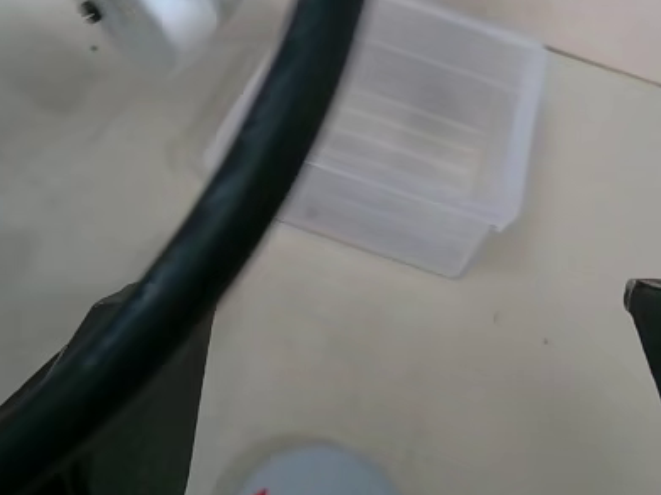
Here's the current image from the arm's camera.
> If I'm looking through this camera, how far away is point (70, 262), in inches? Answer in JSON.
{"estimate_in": 9.0}
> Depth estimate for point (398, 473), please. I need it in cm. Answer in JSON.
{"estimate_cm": 20.3}
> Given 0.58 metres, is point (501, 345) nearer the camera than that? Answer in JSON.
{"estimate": true}
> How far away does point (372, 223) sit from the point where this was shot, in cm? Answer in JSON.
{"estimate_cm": 24.4}
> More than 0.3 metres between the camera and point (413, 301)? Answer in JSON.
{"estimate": false}
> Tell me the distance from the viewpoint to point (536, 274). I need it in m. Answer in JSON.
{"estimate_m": 0.253}
